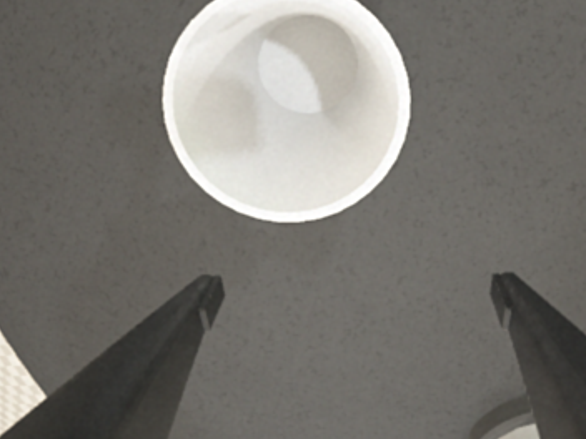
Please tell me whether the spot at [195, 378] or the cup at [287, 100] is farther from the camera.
the spot at [195, 378]

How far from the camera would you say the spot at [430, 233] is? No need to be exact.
10 in

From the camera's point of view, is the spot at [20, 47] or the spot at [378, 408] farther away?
the spot at [378, 408]

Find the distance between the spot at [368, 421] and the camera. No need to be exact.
13 in

